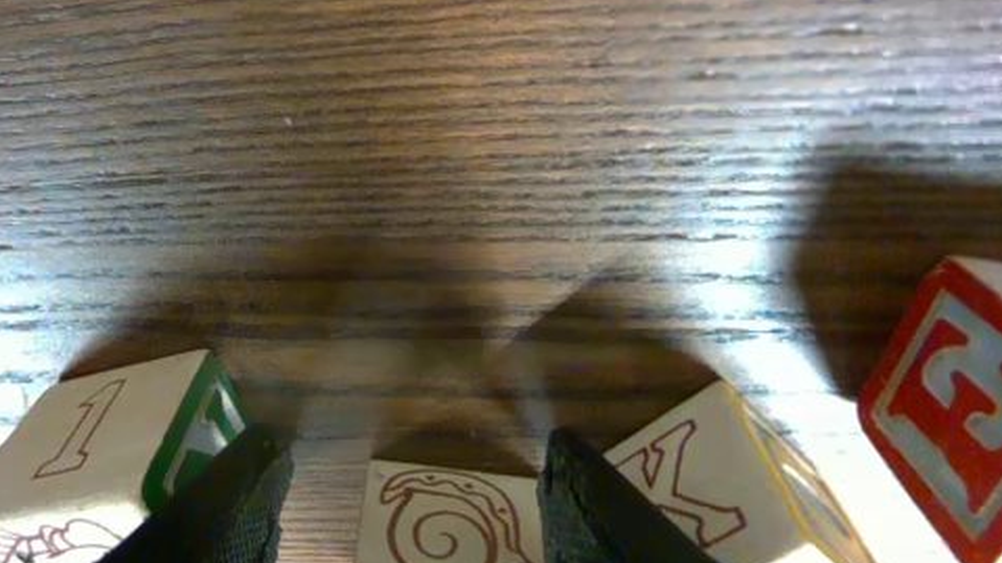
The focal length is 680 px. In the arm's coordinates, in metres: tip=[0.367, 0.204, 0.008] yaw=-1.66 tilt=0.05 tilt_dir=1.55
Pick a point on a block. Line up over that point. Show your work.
Block: pixel (969, 394)
Spot straight below the gripper: (413, 384)
Gap right in the image ≈ 0.071 m
Gap up in the image ≈ 0.014 m
Image right, in the arm's axes = (cos(yaw), sin(yaw)) = (cos(-1.66), sin(-1.66)) = (-0.089, -0.996)
Image up, in the arm's axes = (-sin(yaw), cos(yaw)) = (0.996, -0.089)
Move = gap right * image right + gap up * image up = 0.071 * (-0.089, -0.996) + 0.014 * (0.996, -0.089) = (0.008, -0.072) m
New position = tip + move = (0.367, 0.204) + (0.008, -0.072) = (0.375, 0.132) m
Length of the move = sqrt(0.008^2 + (-0.072)^2) = 0.072 m
Lined up already (within 0.02 m)? 0.072 >= 0.02, so no
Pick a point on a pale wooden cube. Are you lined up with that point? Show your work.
Pale wooden cube: pixel (710, 463)
Spot straight below the gripper: (413, 384)
Gap right in the image ≈ 0.042 m
Gap up in the image ≈ 0.001 m
Image right, in the arm's axes = (cos(yaw), sin(yaw)) = (cos(-1.66), sin(-1.66)) = (-0.089, -0.996)
Image up, in the arm's axes = (-sin(yaw), cos(yaw)) = (0.996, -0.089)
Move = gap right * image right + gap up * image up = 0.042 * (-0.089, -0.996) + 0.001 * (0.996, -0.089) = (-0.003, -0.042) m
New position = tip + move = (0.367, 0.204) + (-0.003, -0.042) = (0.364, 0.162) m
Length of the move = sqrt((-0.003)^2 + (-0.042)^2) = 0.042 m
Lined up (within 0.02 m)? 0.042 >= 0.02, so no
